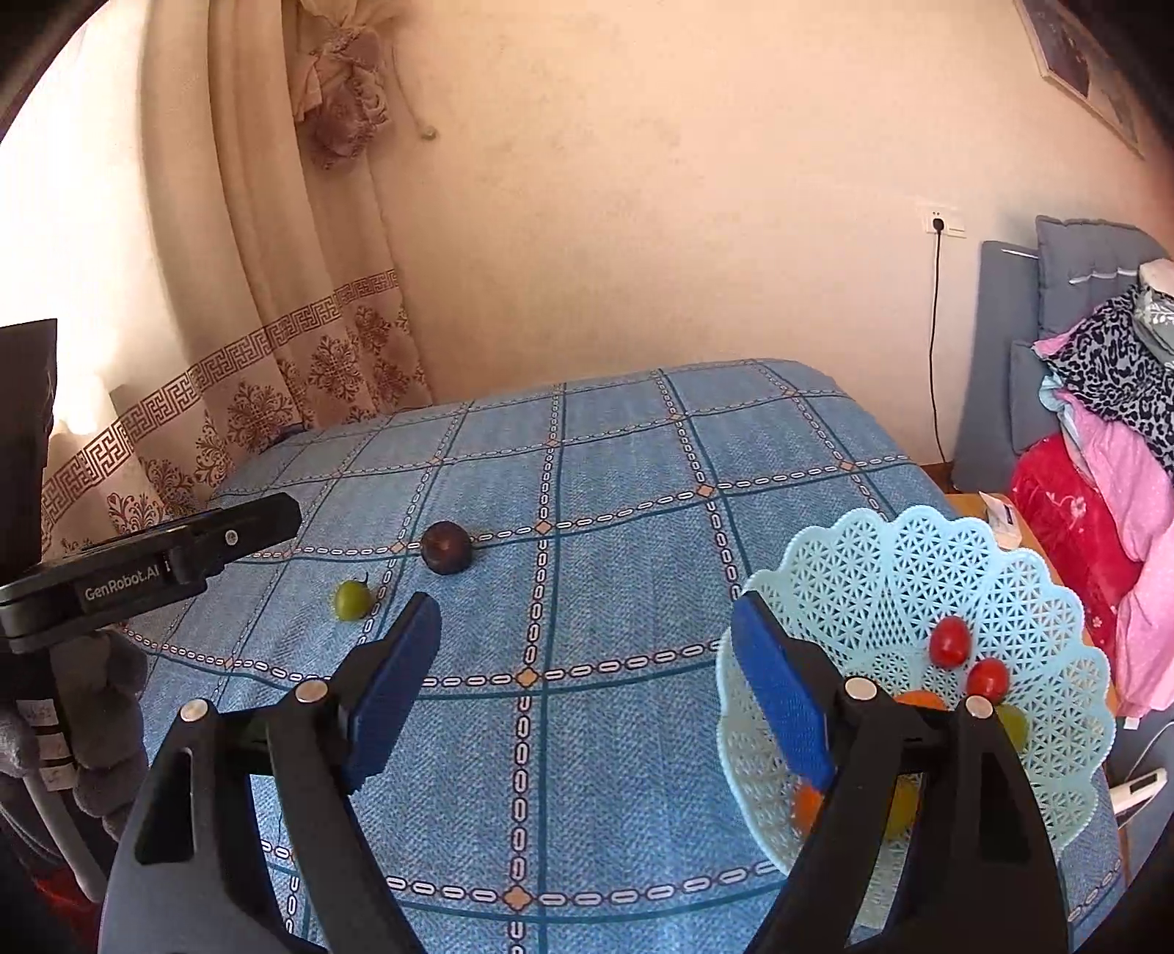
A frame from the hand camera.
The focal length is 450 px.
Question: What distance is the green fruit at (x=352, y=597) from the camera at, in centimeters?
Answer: ~28.8 cm

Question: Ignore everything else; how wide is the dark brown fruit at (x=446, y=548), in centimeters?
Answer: ~3.9 cm

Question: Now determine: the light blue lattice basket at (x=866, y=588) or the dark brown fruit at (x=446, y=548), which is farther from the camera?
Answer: the dark brown fruit

